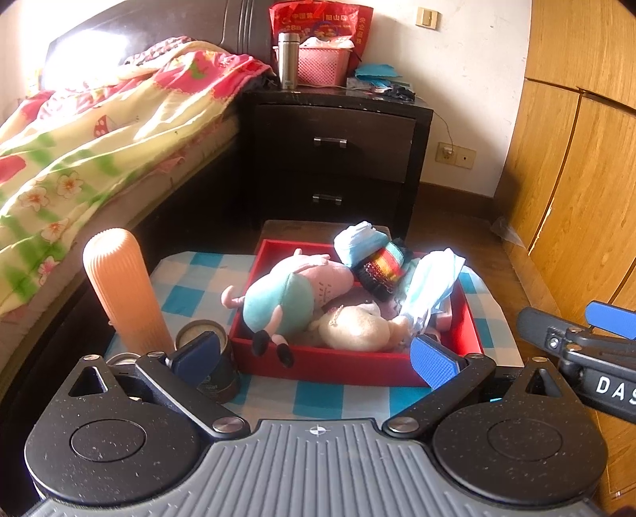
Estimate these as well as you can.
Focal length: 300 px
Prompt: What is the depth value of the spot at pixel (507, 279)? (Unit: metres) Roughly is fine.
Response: 0.88 metres

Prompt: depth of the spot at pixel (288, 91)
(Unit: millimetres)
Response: 714 millimetres

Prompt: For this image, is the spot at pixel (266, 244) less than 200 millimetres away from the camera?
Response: nope

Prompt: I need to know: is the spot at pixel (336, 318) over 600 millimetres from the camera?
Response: nope

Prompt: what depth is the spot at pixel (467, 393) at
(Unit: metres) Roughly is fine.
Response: 0.07 metres

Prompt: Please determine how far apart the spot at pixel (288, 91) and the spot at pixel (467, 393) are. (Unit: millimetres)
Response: 841 millimetres

